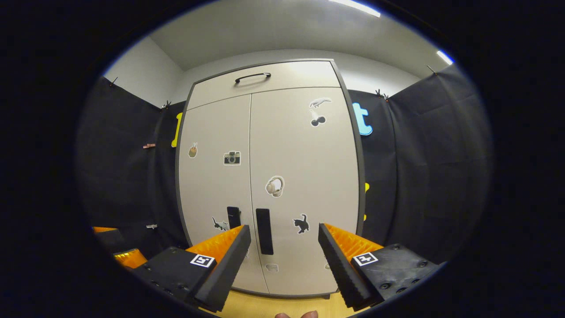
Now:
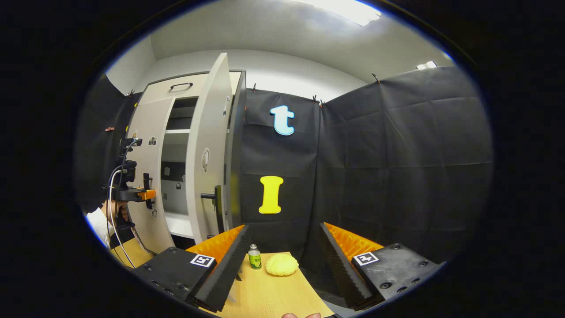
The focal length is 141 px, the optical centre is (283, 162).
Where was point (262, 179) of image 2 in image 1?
hidden
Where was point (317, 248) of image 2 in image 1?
hidden
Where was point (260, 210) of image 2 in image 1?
hidden
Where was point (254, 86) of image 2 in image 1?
hidden
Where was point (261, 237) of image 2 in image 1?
hidden
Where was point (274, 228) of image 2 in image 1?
hidden
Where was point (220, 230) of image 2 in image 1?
hidden
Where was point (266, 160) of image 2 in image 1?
hidden
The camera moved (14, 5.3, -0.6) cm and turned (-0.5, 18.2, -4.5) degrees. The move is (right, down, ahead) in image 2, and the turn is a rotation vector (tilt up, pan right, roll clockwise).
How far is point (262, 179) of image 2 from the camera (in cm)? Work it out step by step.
Match in image 1: hidden, so can't triangulate
Depth by eye ≈ 89.0 cm
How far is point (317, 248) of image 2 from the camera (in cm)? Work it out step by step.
Match in image 1: hidden, so can't triangulate
Depth by eye ≈ 83.6 cm
